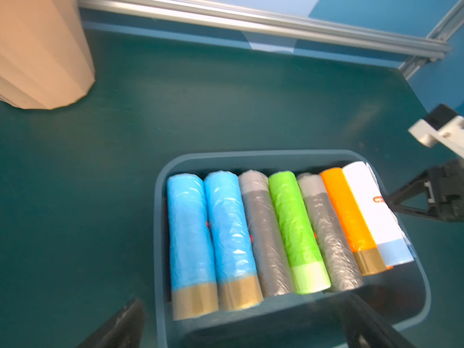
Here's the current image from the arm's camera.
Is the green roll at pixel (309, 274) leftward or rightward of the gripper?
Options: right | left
right

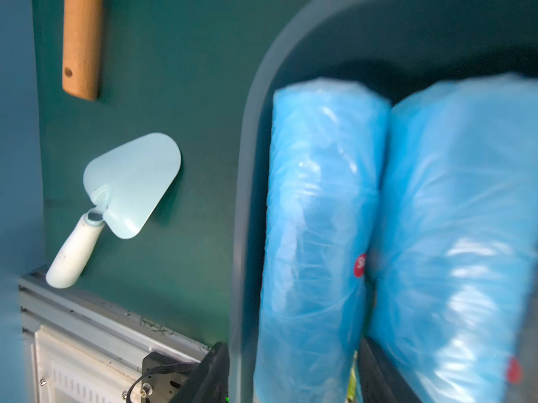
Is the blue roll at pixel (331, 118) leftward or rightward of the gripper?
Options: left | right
right

